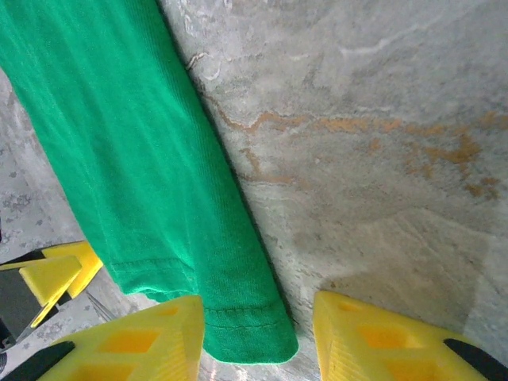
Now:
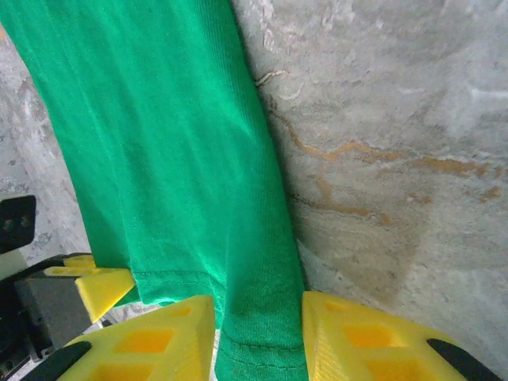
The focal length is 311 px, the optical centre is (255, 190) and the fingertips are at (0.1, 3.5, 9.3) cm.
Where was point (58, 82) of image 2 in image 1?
[34, 88]
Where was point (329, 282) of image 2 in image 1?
[273, 252]
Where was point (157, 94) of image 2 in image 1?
[111, 88]
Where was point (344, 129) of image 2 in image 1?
[258, 101]
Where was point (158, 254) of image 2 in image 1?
[133, 244]
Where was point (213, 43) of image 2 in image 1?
[139, 32]
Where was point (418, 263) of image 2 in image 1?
[335, 221]
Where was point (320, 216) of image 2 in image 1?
[255, 188]
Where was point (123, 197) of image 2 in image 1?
[96, 191]
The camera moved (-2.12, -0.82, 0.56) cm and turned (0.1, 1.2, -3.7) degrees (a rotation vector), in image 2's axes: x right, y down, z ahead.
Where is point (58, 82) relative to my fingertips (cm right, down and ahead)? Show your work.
Match in image 1: (34, 88)
Lens distortion: small
Corrected for the turn = (34, 88) rotated by (-0.1, -1.2, 3.7) degrees = (31, 73)
Shift in x = 31 - 58 = -27 px
Pixels from centre = 31 - 255 = -224 px
Depth = (focal length * move right - pixels from centre * move ahead) / shift = (311 * (-2.12) - (-224) * 0.56) / (-27) = (-659.32 - (-125.44)) / (-27) = -533.88 / (-27) = 19.8 cm
Right of the camera: about -12.7 cm
Down from the camera: about -7.0 cm
Offset = (right, down, depth) - fingertips = (-12.7, -7.0, 19.8) - (0.1, 3.5, 9.3) = (-12.8, -10.5, 10.5) cm
Between the fingers? no
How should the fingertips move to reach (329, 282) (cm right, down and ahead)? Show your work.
Match in image 1: (273, 252)
Lens distortion: small
Corrected for the turn = (273, 252) rotated by (-0.1, -1.2, 3.7) degrees = (262, 253)
Shift in x = 262 - 329 = -67 px
Pixels from centre = 262 - 255 = 7 px
Depth = (focal length * move right - pixels from centre * move ahead) / shift = (311 * (-2.12) - 7 * 0.56) / (-67) = (-659.32 - 3.92) / (-67) = -663.24 / (-67) = 9.9 cm
Right of the camera = (x - centre x) * depth / focal length = (329 - 255) * 9.9 / 311 = 2.4 cm
Down from the camera = (y - centre y) * depth / focal length = (282 - 190) * 9.9 / 311 = 2.9 cm
Offset = (right, down, depth) - fingertips = (2.4, 2.9, 9.9) - (0.1, 3.5, 9.3) = (2.3, -0.6, 0.6) cm
Between the fingers? maybe
